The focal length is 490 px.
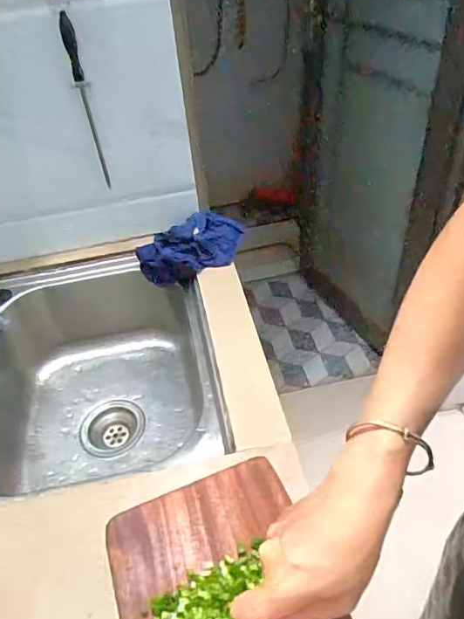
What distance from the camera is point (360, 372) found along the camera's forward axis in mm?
1646

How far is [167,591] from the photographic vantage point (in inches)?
16.94

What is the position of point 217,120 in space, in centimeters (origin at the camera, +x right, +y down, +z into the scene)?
(-2.5, -32.5, 83.4)

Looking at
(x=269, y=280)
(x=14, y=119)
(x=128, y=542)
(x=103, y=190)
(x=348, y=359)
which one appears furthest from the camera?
(x=269, y=280)

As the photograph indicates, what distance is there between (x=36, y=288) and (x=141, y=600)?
567 mm

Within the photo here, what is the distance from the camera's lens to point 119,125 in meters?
0.787

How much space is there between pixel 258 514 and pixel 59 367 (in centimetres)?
56.0

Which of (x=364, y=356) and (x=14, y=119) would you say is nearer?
(x=14, y=119)

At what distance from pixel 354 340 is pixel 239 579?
4.558ft

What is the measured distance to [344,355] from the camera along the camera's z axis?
167.5 centimetres

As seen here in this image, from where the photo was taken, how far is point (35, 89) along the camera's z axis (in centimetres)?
69.3

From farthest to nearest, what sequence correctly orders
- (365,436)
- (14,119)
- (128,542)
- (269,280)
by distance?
(269,280)
(14,119)
(128,542)
(365,436)

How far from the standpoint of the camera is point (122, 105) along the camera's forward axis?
29.80 inches

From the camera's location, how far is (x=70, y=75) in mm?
679

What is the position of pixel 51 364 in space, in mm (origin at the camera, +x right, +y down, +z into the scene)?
(-333, 101, 903)

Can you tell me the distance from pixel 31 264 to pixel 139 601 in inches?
23.93

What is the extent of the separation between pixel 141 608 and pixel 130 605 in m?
0.011

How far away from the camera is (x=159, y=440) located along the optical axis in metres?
0.807

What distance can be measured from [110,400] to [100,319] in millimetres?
150

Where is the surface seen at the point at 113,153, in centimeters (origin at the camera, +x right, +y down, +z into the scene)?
(-20.1, -26.5, 81.9)

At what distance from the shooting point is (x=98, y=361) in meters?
0.922

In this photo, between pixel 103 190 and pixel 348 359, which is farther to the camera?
pixel 348 359

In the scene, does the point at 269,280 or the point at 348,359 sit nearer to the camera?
the point at 348,359
